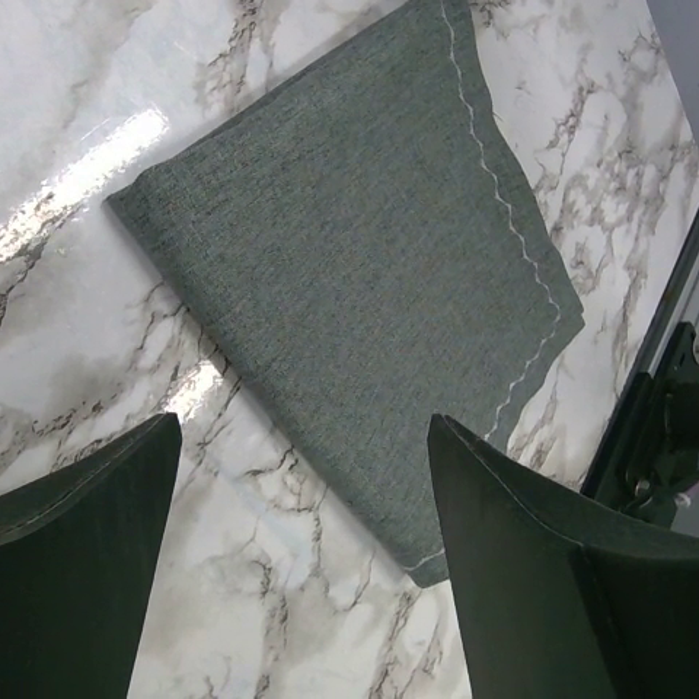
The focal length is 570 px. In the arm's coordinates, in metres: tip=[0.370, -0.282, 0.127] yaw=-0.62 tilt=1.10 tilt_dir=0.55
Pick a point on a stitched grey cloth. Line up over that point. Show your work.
Stitched grey cloth: pixel (370, 265)
Spot straight below the gripper: (154, 420)
Offset right in the image ≈ 0.117 m
Offset up in the image ≈ 0.080 m
Image right, in the arm's axes = (cos(yaw), sin(yaw)) = (cos(-0.62), sin(-0.62)) = (0.814, -0.581)
Image up, in the arm's axes = (-sin(yaw), cos(yaw)) = (0.581, 0.814)
Move = offset right × image right + offset up × image up = 0.117 × (0.814, -0.581) + 0.080 × (0.581, 0.814) = (0.142, -0.003) m
Goal = tip + move = (0.370, -0.282) + (0.142, -0.003) = (0.512, -0.285) m
Length of the move = √(0.142² + (-0.003)²) = 0.142 m
Lined up to begin with (within 0.02 m)? 0.142 ≥ 0.02, so no
